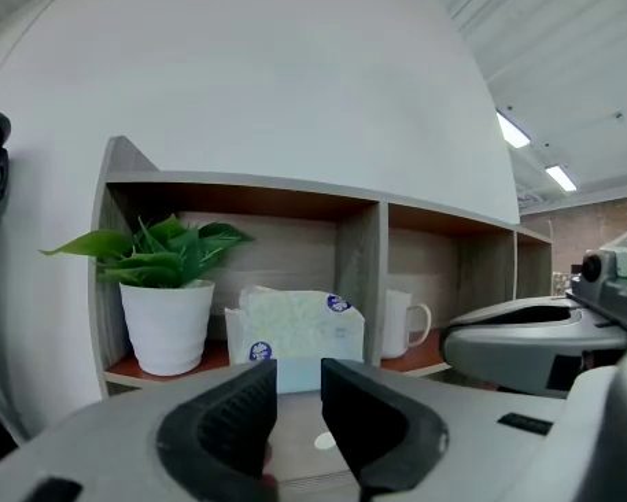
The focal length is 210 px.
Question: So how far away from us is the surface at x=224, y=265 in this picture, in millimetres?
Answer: 302 mm or so.

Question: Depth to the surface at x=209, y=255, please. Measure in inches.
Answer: The camera is 9 in from the surface at x=209, y=255.

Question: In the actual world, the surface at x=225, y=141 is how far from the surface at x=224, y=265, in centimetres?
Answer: About 21 cm.

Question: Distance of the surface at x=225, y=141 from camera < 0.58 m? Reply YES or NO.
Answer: YES

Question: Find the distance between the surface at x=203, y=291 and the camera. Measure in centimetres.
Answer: About 19 cm.

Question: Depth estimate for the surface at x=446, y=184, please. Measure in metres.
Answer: Maybe 0.43 m.

